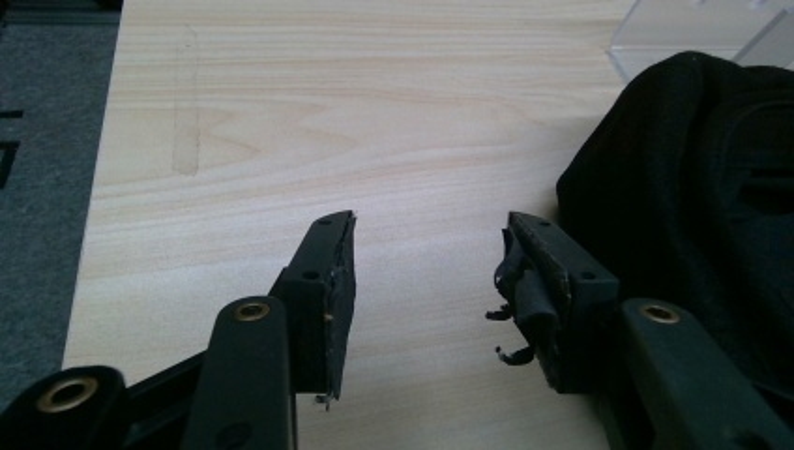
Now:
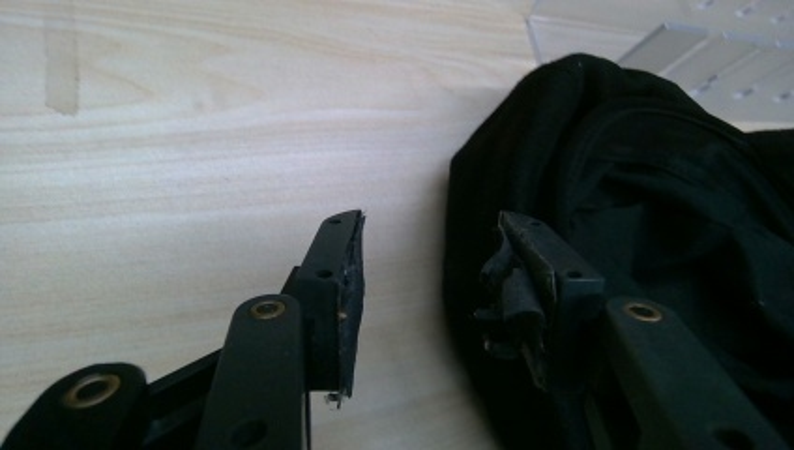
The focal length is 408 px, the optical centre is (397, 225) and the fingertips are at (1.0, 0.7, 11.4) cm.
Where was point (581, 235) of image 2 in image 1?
[740, 247]
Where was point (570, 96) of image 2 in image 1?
[692, 88]
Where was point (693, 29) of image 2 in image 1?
out of view
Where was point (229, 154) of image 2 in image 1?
[329, 199]
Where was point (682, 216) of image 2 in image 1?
out of view
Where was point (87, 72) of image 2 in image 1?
[205, 139]
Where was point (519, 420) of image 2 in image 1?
out of view
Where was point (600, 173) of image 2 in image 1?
[738, 180]
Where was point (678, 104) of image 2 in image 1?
out of view
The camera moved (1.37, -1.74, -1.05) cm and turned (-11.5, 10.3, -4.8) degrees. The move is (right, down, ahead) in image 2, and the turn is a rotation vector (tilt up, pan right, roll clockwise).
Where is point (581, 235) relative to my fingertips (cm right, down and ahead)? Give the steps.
Match in image 1: (740, 247)
Lens distortion: small
Without the rotation = (740, 247) rotated by (11.5, -10.3, 4.8) degrees = (632, 189)
Shift in x = 632 − 581 = 51 px
Pixels from centre = 632 − 397 = 235 px
Depth = (focal length × move right − pixels from centre × move ahead) ÷ shift = (408 × 1.37 − 235 × (-1.05)) ÷ 51 = (558.96 − (-246.75)) ÷ 51 = 805.71 ÷ 51 = 15.8 cm
Right of the camera = (x − centre x) × depth ÷ focal length = (581 − 397) × 15.8 ÷ 408 = 7.1 cm
Down from the camera = (y − centre y) × depth ÷ focal length = (235 − 225) × 15.8 ÷ 408 = 0.4 cm
From the fingertips = (right, down, depth) − fingertips = (7.1, 0.4, 15.8) − (1.0, 0.7, 11.4) = (6.1, -0.3, 4.4) cm
Between the fingers? no
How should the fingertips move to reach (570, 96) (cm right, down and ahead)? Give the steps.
Match in image 1: (692, 88)
Lens distortion: small
Without the rotation = (692, 88) rotated by (11.5, -10.3, 4.8) degrees = (623, 33)
Shift in y = 33 − 96 = -63 px
Pixels from centre = 33 − 225 = -192 px
Depth = (focal length × move down − pixels from centre × move ahead) ÷ shift = (408 × (-1.74) − (-192) × (-1.05)) ÷ (-63) = (-709.92 − 201.6) ÷ (-63) = -911.52 ÷ (-63) = 14.5 cm
Right of the camera = (x − centre x) × depth ÷ focal length = (570 − 397) × 14.5 ÷ 408 = 6.1 cm
Down from the camera = (y − centre y) × depth ÷ focal length = (96 − 225) × 14.5 ÷ 408 = -4.6 cm
From the fingertips = (right, down, depth) − fingertips = (6.1, -4.6, 14.5) − (1.0, 0.7, 11.4) = (5.1, -5.3, 3.1) cm
Between the fingers? no
